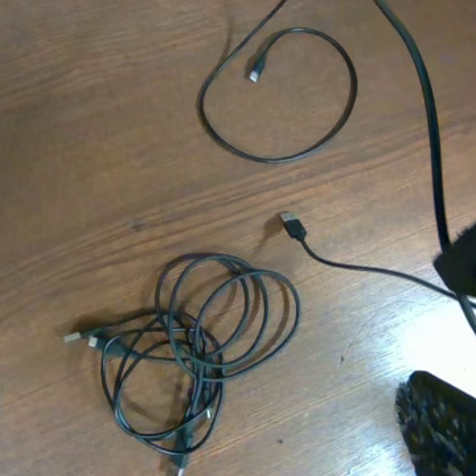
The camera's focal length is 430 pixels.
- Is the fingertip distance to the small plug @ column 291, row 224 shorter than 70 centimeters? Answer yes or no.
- Yes
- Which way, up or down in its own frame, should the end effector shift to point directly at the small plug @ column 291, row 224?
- Down
